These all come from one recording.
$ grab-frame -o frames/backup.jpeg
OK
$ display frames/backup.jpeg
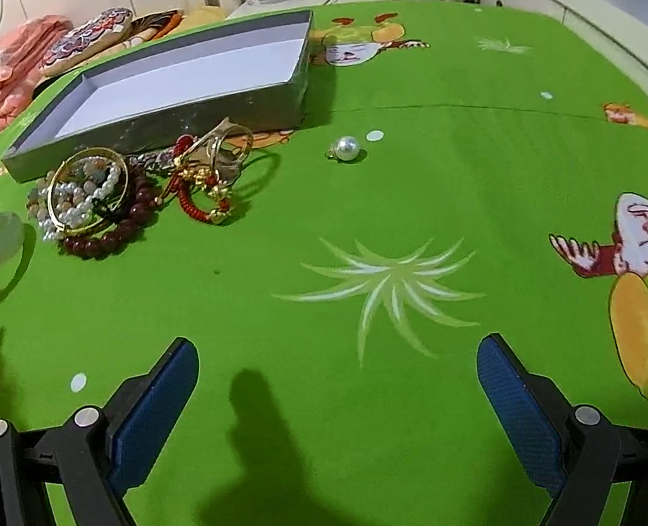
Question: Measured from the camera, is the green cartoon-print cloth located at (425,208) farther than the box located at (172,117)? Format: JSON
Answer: {"value": false}

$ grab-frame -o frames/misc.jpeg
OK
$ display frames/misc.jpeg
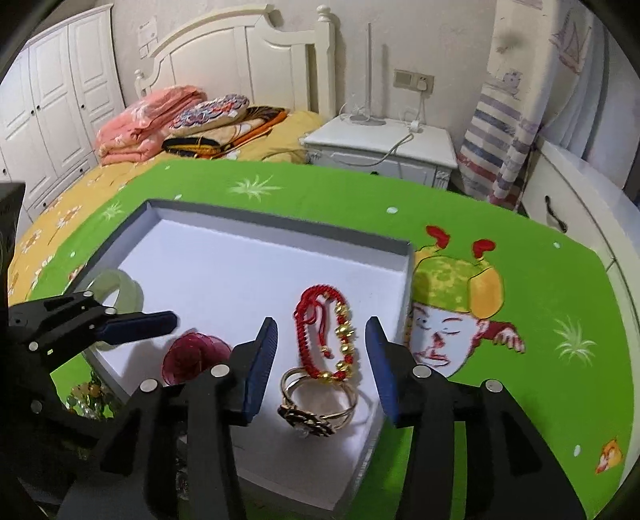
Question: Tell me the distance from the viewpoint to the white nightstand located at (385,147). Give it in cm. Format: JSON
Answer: {"value_cm": 71.1}

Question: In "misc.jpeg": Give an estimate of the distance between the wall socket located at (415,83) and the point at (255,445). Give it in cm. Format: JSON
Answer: {"value_cm": 119.9}

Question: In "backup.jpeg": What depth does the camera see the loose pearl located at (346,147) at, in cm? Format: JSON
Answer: {"value_cm": 18.7}

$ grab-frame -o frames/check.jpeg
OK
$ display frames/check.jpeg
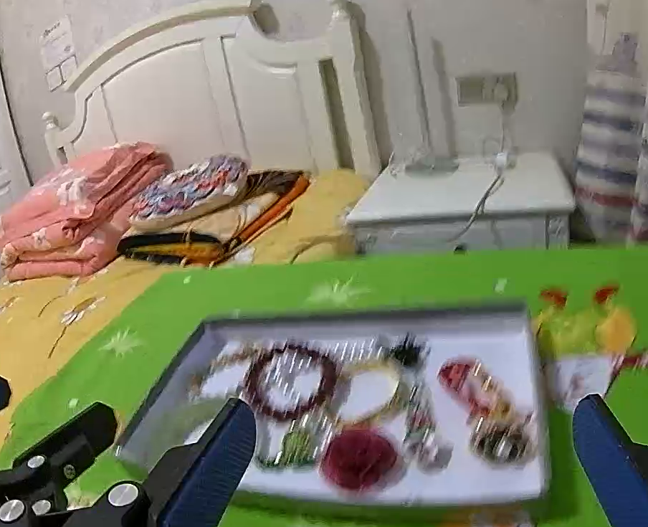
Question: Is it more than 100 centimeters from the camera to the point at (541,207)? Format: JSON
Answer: {"value": false}

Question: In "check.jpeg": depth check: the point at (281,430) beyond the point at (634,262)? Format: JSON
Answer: {"value": false}

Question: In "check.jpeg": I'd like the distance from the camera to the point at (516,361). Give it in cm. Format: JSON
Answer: {"value_cm": 29.3}

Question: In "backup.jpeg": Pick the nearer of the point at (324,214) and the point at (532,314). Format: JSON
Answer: {"value": "point at (532,314)"}

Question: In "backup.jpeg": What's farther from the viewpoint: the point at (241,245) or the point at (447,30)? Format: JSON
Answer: {"value": "point at (447,30)"}

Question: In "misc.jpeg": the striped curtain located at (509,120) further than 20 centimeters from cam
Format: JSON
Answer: {"value": true}

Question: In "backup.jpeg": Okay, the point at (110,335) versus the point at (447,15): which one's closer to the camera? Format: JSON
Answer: {"value": "point at (110,335)"}

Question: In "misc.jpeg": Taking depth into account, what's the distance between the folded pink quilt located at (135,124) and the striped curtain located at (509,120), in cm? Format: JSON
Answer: {"value_cm": 156.1}

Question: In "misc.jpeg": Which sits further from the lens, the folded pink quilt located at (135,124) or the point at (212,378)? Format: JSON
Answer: {"value": "folded pink quilt located at (135,124)"}

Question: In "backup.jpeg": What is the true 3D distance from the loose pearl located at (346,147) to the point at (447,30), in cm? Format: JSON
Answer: {"value_cm": 23.6}

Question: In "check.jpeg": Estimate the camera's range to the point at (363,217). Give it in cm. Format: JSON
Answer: {"value_cm": 103.3}

